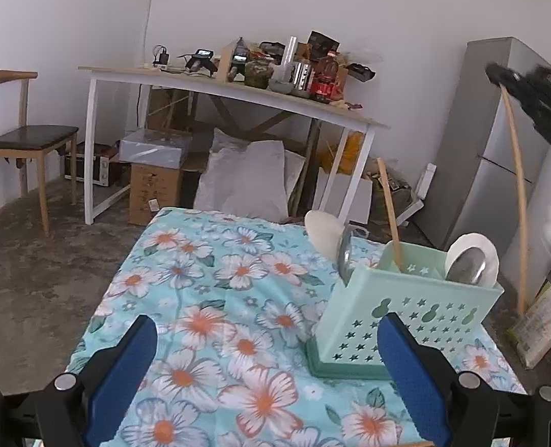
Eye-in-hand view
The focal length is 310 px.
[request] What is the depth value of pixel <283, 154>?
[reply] 1.68 meters
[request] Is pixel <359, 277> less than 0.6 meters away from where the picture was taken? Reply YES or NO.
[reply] YES
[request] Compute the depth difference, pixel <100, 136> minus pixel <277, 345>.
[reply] 1.62 meters
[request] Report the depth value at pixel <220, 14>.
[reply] 1.95 meters
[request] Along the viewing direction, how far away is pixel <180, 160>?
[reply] 1.31 meters
